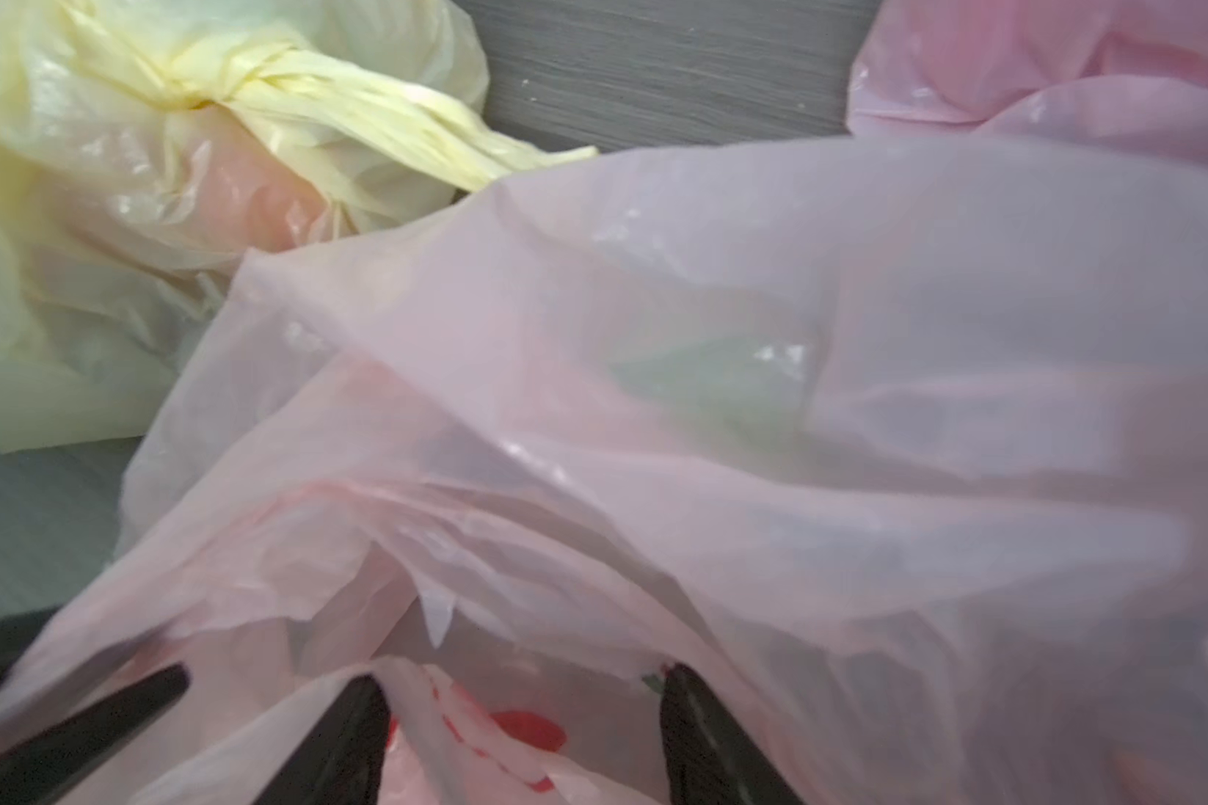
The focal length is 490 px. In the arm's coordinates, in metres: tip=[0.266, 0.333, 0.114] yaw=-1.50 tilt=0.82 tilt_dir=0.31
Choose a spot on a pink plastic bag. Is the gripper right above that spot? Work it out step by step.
Pink plastic bag: at (1113, 54)
Where the gripper would land: (607, 637)
Gap right in the picture: about 0.156 m
Gap up in the picture: about 0.150 m
Picture right, in the arm's axes = (cos(yaw), sin(yaw)) = (cos(-1.50), sin(-1.50)) = (0.071, -0.997)
Picture up, in the arm's axes = (-sin(yaw), cos(yaw)) = (0.997, 0.071)
Move = gap right * picture right + gap up * picture up = 0.156 * (0.071, -0.997) + 0.150 * (0.997, 0.071) = (0.161, -0.145) m
New position = tip + move = (0.266, 0.333) + (0.161, -0.145) = (0.427, 0.188) m
Length of the move = sqrt(0.161^2 + (-0.145)^2) = 0.217 m
Lined up (within 0.02 m)? 0.217 >= 0.02, so no
